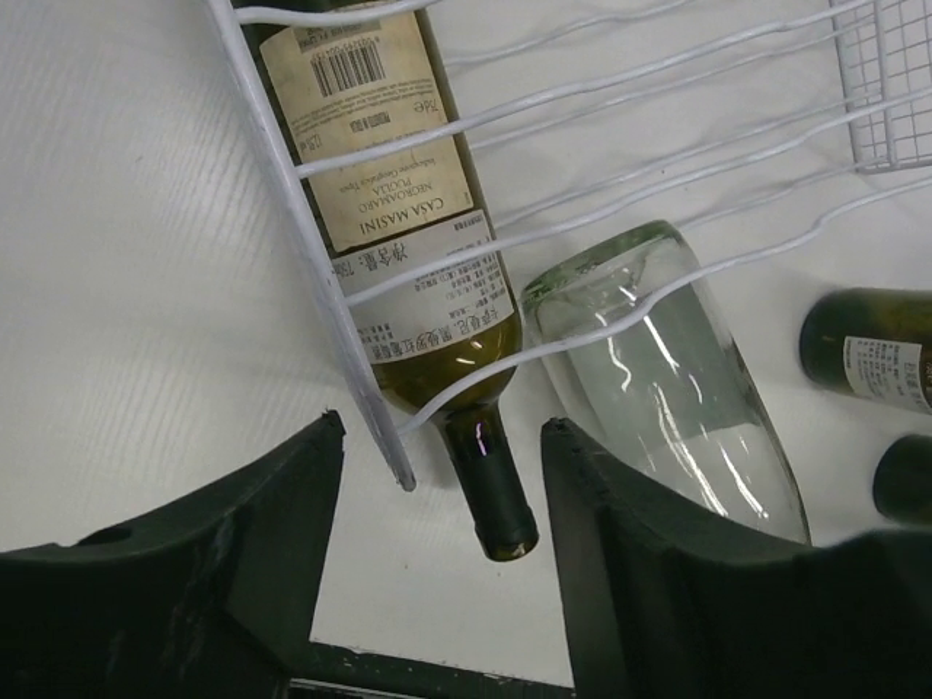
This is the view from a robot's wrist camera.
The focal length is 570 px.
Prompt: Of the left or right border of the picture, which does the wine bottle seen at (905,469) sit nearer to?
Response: right

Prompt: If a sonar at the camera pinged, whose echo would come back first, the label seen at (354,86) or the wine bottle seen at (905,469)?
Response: the label

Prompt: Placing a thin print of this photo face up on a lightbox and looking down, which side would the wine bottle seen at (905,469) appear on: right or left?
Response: right

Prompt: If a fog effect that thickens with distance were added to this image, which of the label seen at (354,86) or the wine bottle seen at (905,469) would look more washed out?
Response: the wine bottle

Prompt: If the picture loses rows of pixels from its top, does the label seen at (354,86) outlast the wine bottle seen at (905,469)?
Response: no

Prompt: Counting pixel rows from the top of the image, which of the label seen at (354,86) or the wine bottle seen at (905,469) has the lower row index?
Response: the label

